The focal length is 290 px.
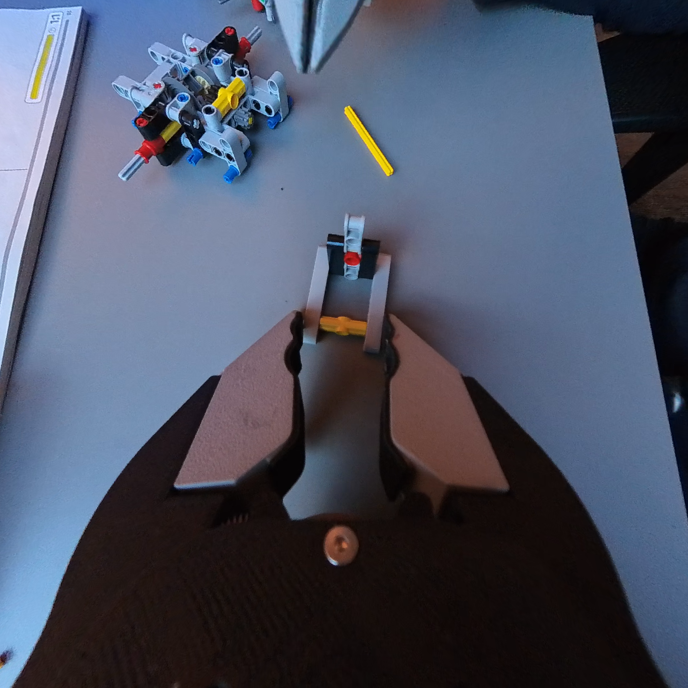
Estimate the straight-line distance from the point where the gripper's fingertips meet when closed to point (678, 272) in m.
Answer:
0.249

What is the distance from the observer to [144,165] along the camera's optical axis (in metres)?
0.175

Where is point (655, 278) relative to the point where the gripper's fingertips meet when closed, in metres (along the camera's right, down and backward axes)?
(0.237, -0.035, -0.067)

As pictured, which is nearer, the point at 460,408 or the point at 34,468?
the point at 460,408

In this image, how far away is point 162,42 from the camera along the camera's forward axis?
198 mm

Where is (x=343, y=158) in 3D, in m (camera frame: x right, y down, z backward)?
(0.000, -0.115, -0.179)

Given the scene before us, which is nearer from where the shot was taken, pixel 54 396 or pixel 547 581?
pixel 547 581

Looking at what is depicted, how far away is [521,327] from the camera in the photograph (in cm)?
15.5

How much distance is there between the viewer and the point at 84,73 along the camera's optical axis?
190 mm

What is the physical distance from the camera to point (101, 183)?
17.1cm

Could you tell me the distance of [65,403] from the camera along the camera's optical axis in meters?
0.142

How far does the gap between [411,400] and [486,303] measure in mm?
102

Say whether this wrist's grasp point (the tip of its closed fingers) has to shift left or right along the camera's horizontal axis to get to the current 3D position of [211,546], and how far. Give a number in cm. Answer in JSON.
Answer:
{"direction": "left", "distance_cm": 2.2}

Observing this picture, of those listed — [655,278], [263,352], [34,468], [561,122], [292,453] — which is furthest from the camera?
[655,278]

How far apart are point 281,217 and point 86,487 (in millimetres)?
167

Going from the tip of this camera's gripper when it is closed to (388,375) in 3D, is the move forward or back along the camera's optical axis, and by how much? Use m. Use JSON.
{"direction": "back", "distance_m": 0.040}

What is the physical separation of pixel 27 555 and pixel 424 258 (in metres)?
0.236

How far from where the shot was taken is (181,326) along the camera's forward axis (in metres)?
0.153

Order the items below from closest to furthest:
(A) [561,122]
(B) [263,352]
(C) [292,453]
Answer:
(C) [292,453] → (B) [263,352] → (A) [561,122]

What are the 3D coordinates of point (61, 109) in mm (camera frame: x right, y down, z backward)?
(-176, -146, -180)

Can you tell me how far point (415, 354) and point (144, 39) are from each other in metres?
0.284

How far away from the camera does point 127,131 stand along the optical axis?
0.180 meters

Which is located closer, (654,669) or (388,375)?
(654,669)

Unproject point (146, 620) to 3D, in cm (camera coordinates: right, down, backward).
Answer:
(-2.9, 4.0, -4.2)

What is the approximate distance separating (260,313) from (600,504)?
19.0 cm

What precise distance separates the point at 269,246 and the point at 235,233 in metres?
0.021

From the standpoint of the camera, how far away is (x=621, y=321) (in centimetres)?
15.7
